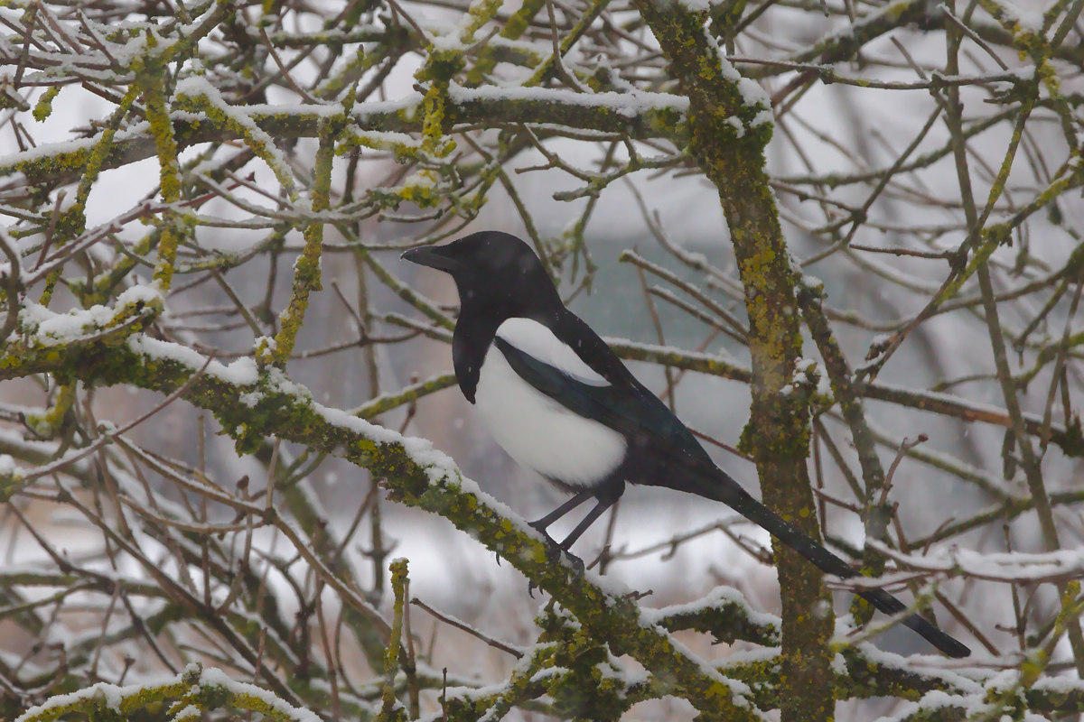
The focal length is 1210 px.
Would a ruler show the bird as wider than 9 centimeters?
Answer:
yes
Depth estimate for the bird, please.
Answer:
76.2 centimeters from the camera.
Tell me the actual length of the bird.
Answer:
It comes to about 44.0 centimeters.
